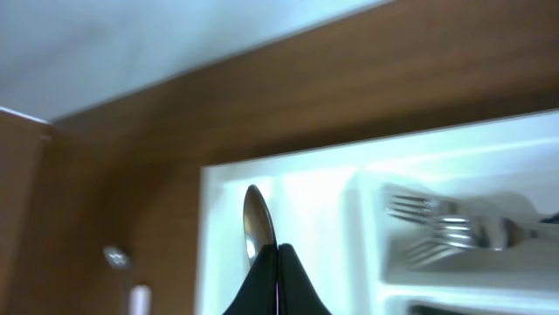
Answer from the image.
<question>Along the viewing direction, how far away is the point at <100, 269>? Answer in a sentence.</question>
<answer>The point at <100, 269> sits about 440 mm away.</answer>
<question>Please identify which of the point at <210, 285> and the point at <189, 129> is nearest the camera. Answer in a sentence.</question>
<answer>The closer one is the point at <210, 285>.</answer>
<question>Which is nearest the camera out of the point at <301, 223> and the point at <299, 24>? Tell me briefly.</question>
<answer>the point at <301, 223></answer>
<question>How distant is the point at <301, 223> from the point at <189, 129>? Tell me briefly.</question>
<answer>Roughly 230 mm.</answer>
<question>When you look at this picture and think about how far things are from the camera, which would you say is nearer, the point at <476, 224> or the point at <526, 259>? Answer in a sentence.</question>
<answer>That would be the point at <526, 259>.</answer>
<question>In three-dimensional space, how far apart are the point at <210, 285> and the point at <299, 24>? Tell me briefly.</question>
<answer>Around 331 mm, point to point.</answer>
